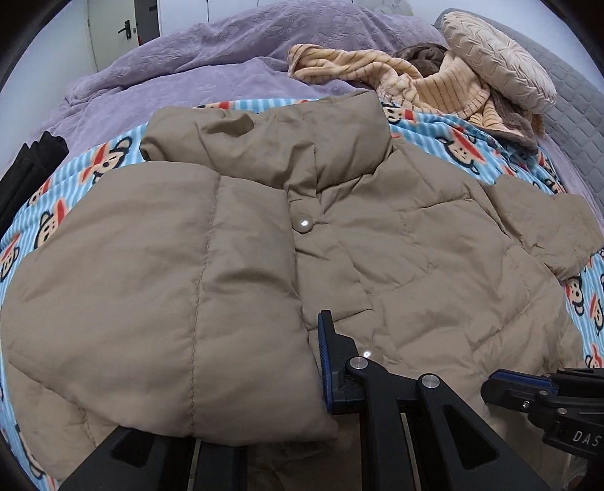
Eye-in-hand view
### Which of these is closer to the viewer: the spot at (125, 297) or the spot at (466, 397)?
The spot at (125, 297) is closer to the camera.

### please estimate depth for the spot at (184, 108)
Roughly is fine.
160 mm, roughly.

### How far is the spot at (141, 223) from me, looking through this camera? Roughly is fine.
It's roughly 85 mm from the lens.

